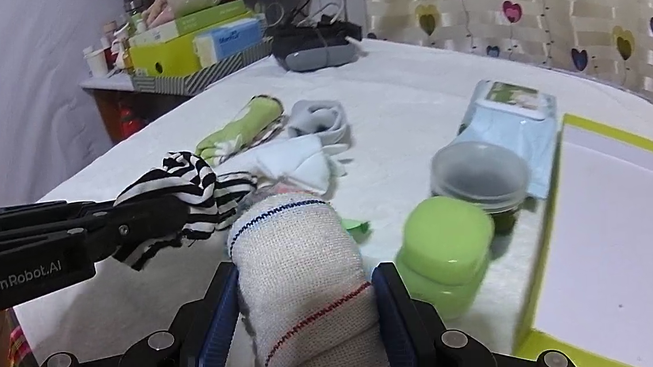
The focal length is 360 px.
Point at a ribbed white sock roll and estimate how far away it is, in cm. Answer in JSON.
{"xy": [310, 312], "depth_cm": 9.8}
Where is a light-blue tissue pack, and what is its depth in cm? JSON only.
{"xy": [514, 117], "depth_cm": 24.4}
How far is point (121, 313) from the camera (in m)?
0.227
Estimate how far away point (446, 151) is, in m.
0.234
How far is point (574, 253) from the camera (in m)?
0.201
